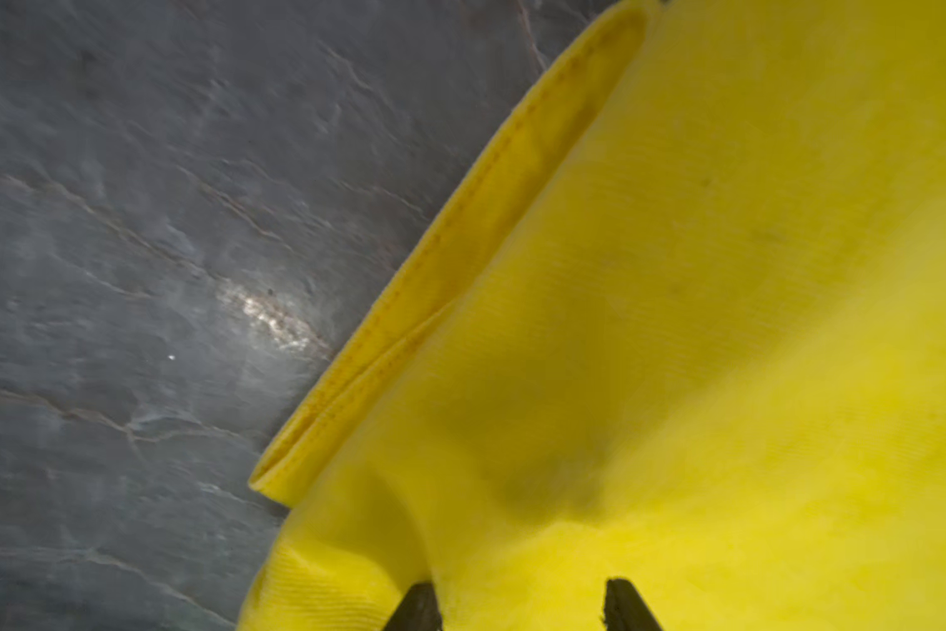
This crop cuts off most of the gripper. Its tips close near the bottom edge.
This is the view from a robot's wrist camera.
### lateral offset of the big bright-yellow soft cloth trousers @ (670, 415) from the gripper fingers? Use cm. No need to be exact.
right 4

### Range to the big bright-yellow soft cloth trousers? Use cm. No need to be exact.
11

